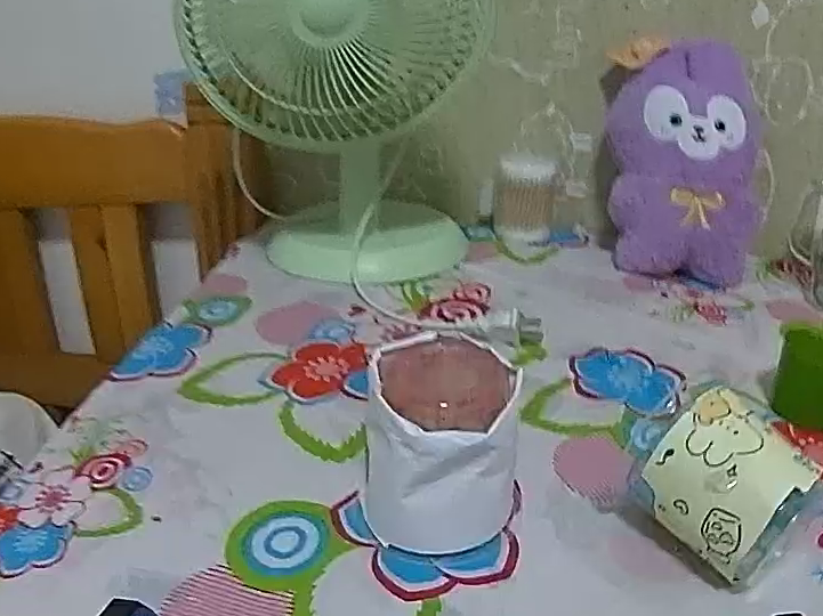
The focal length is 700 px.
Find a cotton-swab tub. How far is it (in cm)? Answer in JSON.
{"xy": [525, 199], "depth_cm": 62.0}
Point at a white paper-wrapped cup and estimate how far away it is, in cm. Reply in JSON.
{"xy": [442, 446], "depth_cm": 26.5}
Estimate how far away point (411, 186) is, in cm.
66.9
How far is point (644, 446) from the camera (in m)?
0.37
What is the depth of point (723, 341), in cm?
48.4
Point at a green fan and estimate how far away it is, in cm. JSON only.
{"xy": [343, 67], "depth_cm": 41.9}
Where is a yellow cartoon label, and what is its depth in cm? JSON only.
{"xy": [731, 509], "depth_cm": 25.8}
